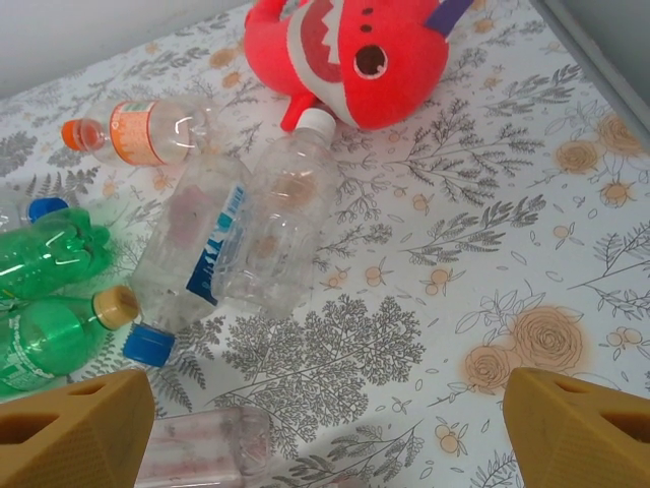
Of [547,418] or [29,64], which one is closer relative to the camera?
[547,418]

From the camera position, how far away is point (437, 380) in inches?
10.16

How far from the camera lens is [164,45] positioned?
0.471 m

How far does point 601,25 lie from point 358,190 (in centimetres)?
36.8

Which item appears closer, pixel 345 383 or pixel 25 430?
pixel 25 430

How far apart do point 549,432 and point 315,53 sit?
293mm

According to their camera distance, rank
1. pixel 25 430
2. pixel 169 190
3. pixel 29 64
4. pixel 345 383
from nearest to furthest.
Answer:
pixel 25 430, pixel 345 383, pixel 169 190, pixel 29 64

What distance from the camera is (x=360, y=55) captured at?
0.926 feet

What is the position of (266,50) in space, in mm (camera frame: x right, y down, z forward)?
(-52, -168, 347)

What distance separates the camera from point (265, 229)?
26.9 cm

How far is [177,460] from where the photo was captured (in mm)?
245

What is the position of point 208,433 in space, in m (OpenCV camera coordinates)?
(-0.072, 0.117, 0.245)

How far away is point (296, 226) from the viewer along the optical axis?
10.80 inches

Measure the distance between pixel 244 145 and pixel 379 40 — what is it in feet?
0.527

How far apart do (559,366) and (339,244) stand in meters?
0.168

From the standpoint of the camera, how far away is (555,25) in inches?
14.07

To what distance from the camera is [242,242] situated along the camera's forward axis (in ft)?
0.886
